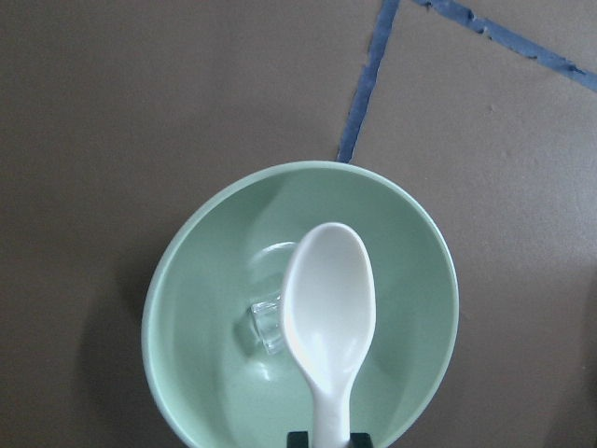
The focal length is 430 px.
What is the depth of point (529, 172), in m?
0.264
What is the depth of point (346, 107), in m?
0.228
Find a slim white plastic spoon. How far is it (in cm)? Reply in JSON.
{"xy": [328, 291], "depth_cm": 15.7}
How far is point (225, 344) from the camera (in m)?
0.209
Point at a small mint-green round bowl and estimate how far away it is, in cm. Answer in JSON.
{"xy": [225, 394], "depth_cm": 20.5}
